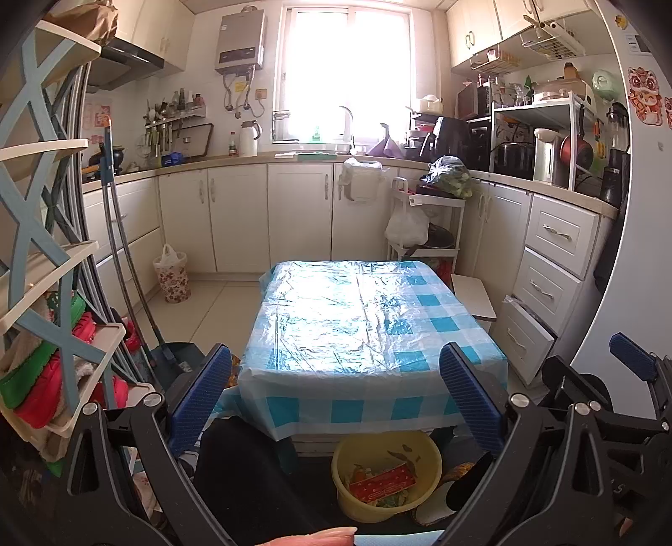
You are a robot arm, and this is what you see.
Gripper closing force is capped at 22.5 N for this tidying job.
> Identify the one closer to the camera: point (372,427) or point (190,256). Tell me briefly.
Point (372,427) is nearer the lens.
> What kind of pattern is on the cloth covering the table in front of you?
It has a checked pattern in blue and white.
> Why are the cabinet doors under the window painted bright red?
They aren't red; the cabinet doors under the window are white.
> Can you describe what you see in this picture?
It shows a small kitchen with pale cabinets around a cloth-covered table, a bright window at the back, shelves on the left and a yellow bin in front, with dark gripper parts at the lower edges.
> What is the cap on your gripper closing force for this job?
22.5 N
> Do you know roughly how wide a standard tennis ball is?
About 6.7 cm across
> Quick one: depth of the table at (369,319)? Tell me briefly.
It's 54.1 centimeters away.
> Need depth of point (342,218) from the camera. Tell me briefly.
Its depth is about 141.6 centimeters.
